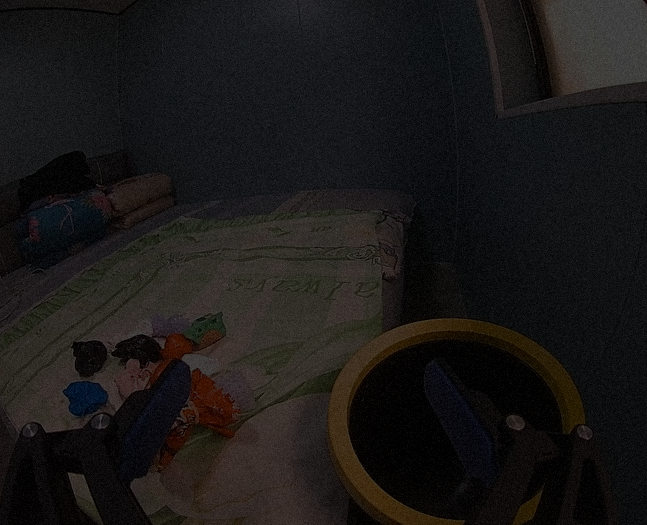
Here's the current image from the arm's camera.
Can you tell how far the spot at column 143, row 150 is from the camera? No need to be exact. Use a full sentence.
The spot at column 143, row 150 has a depth from the camera of 208 cm.
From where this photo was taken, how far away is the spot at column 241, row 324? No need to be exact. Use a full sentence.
From the lens, the spot at column 241, row 324 is about 51 cm away.
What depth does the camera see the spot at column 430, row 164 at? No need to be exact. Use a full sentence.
The depth of the spot at column 430, row 164 is 157 cm.
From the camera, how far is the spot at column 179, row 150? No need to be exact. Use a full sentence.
The camera sees the spot at column 179, row 150 at a depth of 199 cm.
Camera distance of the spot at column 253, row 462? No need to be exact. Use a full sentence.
The image puts the spot at column 253, row 462 at a depth of 25 cm.
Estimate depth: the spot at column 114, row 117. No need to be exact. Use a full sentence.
The depth of the spot at column 114, row 117 is 195 cm.
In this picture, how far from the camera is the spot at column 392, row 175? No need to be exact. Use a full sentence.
From the lens, the spot at column 392, row 175 is about 166 cm away.
